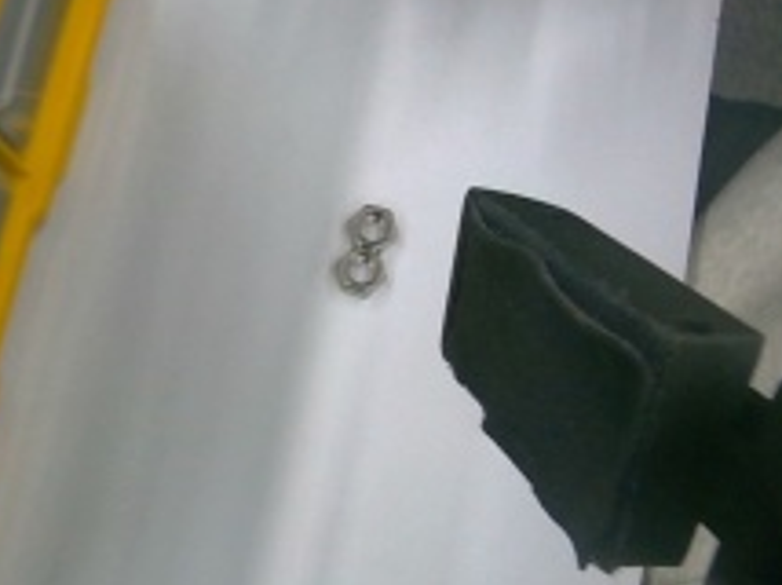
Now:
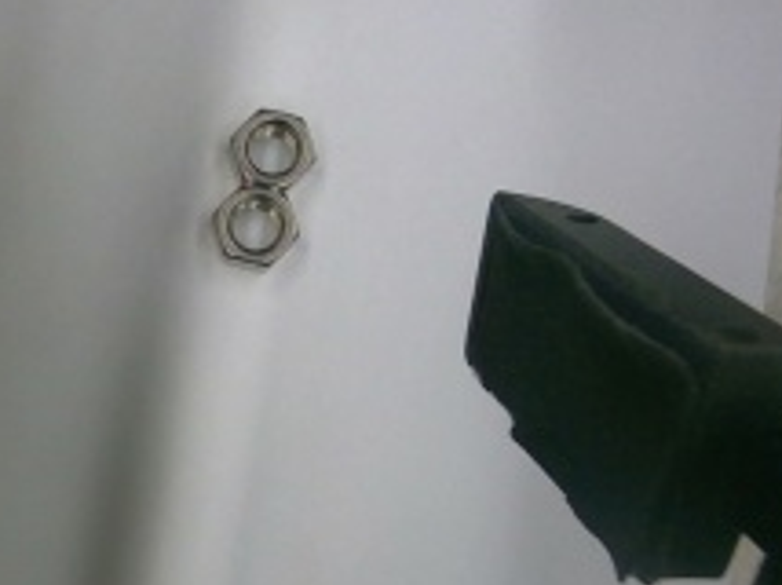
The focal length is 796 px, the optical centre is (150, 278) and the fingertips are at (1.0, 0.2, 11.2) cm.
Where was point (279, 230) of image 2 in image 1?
[375, 273]
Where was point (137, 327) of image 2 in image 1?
[288, 326]
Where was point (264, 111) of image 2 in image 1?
[369, 206]
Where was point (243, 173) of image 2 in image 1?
[354, 241]
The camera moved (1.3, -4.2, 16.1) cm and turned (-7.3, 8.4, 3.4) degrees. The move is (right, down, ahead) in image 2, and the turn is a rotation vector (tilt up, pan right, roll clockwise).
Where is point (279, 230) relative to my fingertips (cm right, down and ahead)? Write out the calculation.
In image 1: (375, 273)
Lens distortion: small
With the camera's turn undone = (375, 273) rotated by (7.3, -8.4, -3.4) degrees = (251, 163)
Disparity in y = 163 - 230 = -67 px
Pixels from centre = 163 - 278 = -115 px
Depth = (focal length × move down - pixels from centre × move ahead) / disparity = (796 × (-4.2) - (-115) × 16.1) / (-67) = (-3343.2 - (-1851.5)) / (-67) = -1491.7 / (-67) = 22.3 cm
Right of the camera = (x - centre x) × depth / focal length = (279 - 150) × 22.3 / 796 = 3.6 cm
Down from the camera = (y - centre y) × depth / focal length = (230 - 278) × 22.3 / 796 = -1.3 cm
Offset = (right, down, depth) - fingertips = (3.6, -1.3, 22.3) - (1.0, 0.2, 11.2) = (2.6, -1.5, 11.1) cm
Is that point where the fingertips would close? no
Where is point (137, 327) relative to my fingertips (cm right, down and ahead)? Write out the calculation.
In image 1: (288, 326)
Lens distortion: small
With the camera's turn undone = (288, 326) rotated by (7.3, -8.4, -3.4) degrees = (169, 220)
Disparity in y = 220 - 327 = -107 px
Pixels from centre = 220 - 278 = -58 px
Depth = (focal length × move down - pixels from centre × move ahead) / disparity = (796 × (-4.2) - (-58) × 16.1) / (-107) = (-3343.2 - (-933.8)) / (-107) = -2409.4 / (-107) = 22.5 cm
Right of the camera = (x - centre x) × depth / focal length = (137 - 150) × 22.5 / 796 = -0.4 cm
Down from the camera = (y - centre y) × depth / focal length = (327 - 278) × 22.5 / 796 = 1.4 cm
Offset = (right, down, depth) - fingertips = (-0.4, 1.4, 22.5) - (1.0, 0.2, 11.2) = (-1.4, 1.2, 11.3) cm
Is that point where the fingertips would close? no
